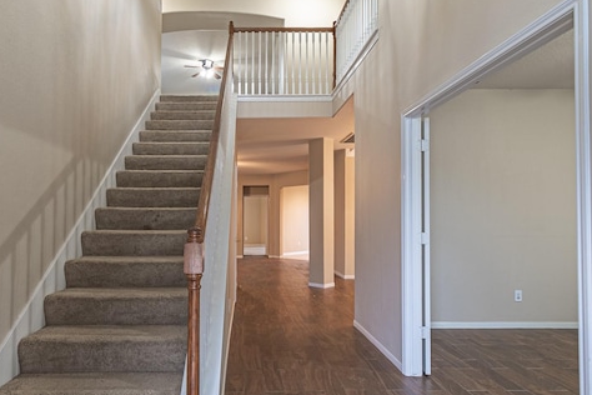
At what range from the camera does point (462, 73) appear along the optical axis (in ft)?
7.92

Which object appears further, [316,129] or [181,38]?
[181,38]

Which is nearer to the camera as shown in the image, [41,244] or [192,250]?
[192,250]

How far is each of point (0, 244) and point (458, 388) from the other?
304cm

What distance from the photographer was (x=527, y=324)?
15.0 ft

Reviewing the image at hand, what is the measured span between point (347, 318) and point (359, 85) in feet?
9.19

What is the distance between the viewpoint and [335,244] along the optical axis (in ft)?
28.5

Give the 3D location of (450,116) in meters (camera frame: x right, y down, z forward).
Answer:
(1.78, -0.92, 4.73)

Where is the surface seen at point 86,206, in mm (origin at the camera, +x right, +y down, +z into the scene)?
(-1618, 77, 3187)

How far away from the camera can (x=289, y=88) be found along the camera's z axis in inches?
268

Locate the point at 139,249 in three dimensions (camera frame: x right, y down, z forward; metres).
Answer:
(-1.17, 0.39, 3.05)

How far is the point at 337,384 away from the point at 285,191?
33.4ft

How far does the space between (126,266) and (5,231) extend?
79cm

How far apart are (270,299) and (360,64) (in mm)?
3639

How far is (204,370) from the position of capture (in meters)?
1.94

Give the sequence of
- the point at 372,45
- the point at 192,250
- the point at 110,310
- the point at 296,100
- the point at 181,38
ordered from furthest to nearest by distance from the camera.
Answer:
the point at 181,38 > the point at 296,100 > the point at 372,45 > the point at 110,310 > the point at 192,250

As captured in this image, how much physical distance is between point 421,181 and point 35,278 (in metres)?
2.73

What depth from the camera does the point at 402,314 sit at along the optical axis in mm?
3191

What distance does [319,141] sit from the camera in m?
7.58

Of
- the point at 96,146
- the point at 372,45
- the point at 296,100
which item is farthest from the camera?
the point at 296,100

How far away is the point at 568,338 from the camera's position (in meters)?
4.17

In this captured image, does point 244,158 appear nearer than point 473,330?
No

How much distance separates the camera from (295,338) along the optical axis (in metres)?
4.14
